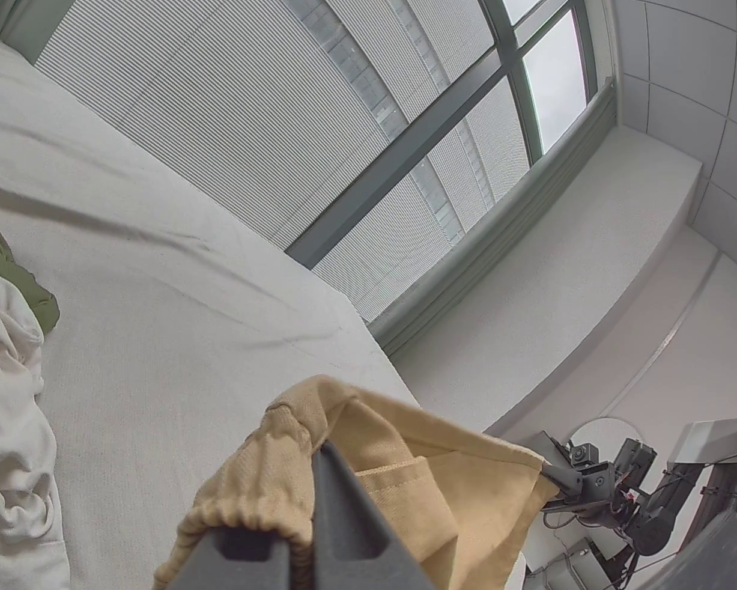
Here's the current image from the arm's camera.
* **camera range to pixel column 502, row 108:** 1.63 m.
* **larger camera distance pixel column 94, row 349 or pixel column 381, row 31:** Pixel column 381, row 31.
* **camera depth of pixel column 512, row 398:** 1.91 m.
* **dist pixel column 414, row 52 to pixel column 202, row 354:** 1.52 m.
* **depth to pixel column 202, row 354:** 0.38 m.
* **depth reading for pixel column 190, row 336:** 0.38 m.
* **pixel column 414, row 52 depth value:** 1.21 m.
* **straight-line distance pixel column 381, row 31 to pixel column 512, row 398:** 2.09 m.
